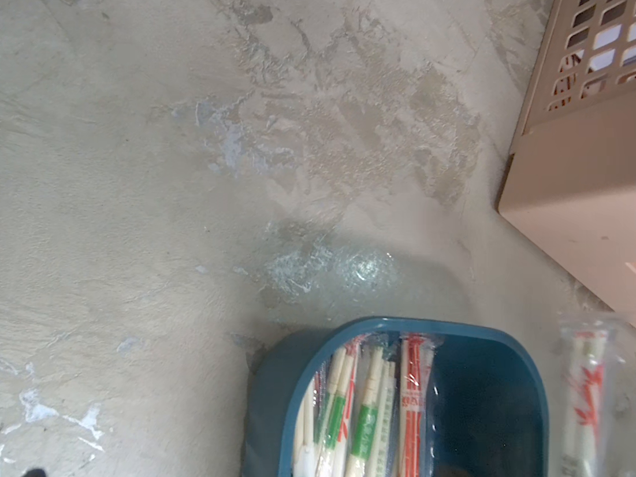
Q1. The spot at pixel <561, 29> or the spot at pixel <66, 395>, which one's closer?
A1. spot at pixel <66, 395>

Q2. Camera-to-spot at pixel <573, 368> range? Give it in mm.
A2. 359

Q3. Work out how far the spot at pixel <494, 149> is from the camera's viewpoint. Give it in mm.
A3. 335

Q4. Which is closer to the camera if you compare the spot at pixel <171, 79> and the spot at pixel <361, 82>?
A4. spot at pixel <171, 79>

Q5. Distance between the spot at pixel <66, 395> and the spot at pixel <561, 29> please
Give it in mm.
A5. 437

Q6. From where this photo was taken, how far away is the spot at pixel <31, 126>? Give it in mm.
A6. 168

